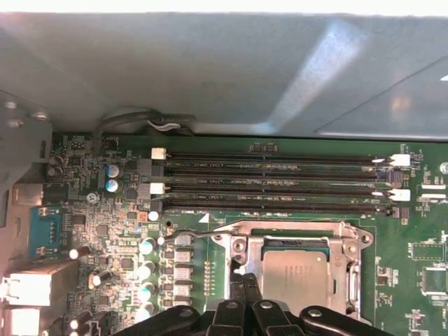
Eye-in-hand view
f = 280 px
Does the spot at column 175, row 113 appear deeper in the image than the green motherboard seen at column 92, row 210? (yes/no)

no

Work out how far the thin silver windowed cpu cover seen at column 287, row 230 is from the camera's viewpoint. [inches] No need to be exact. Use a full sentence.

The depth of the thin silver windowed cpu cover seen at column 287, row 230 is 7 inches.

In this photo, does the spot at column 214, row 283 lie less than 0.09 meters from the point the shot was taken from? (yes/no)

no

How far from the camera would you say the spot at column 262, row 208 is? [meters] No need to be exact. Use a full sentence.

Measured from the camera, the spot at column 262, row 208 is 0.18 meters away.

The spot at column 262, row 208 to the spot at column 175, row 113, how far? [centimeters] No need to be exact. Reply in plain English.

Straight-line distance, the spot at column 262, row 208 to the spot at column 175, row 113: 8 centimeters.

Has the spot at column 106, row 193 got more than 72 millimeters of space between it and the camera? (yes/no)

yes

